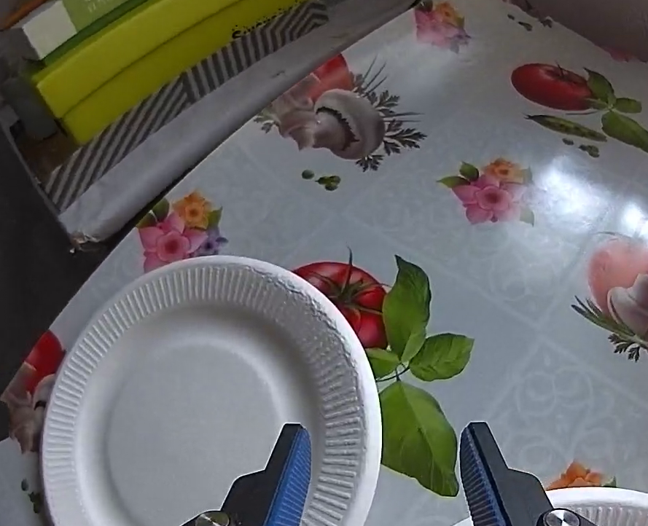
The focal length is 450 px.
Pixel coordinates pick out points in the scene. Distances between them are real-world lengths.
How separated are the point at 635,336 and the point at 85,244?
36.4 cm

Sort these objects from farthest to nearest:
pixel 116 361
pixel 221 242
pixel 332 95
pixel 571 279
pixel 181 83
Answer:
pixel 181 83 → pixel 332 95 → pixel 221 242 → pixel 116 361 → pixel 571 279

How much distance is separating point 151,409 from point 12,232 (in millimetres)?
919

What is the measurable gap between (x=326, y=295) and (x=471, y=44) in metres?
0.251

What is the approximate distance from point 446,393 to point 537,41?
0.325 meters

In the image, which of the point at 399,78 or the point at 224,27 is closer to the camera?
the point at 399,78

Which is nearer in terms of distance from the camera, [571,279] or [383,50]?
[571,279]

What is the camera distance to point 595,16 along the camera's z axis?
0.341 meters

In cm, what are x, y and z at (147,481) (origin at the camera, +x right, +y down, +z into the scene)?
(-8.7, 9.9, 18.2)

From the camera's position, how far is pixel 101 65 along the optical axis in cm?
30.2

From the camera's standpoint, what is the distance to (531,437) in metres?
0.156

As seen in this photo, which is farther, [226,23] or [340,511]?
[226,23]

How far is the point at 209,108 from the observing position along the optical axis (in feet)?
1.218

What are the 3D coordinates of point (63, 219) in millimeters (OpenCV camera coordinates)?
(-219, -42, 332)

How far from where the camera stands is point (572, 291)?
19.0 centimetres

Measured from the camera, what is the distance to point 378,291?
21.3cm

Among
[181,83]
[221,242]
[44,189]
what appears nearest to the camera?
[221,242]

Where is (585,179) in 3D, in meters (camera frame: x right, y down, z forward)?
(0.152, -0.054, 0.230)

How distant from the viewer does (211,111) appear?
0.368 meters

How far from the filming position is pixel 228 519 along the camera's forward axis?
0.243ft

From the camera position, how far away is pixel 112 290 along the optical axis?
0.802 ft

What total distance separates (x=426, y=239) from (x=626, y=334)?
0.111 metres

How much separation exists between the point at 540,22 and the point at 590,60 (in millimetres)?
67
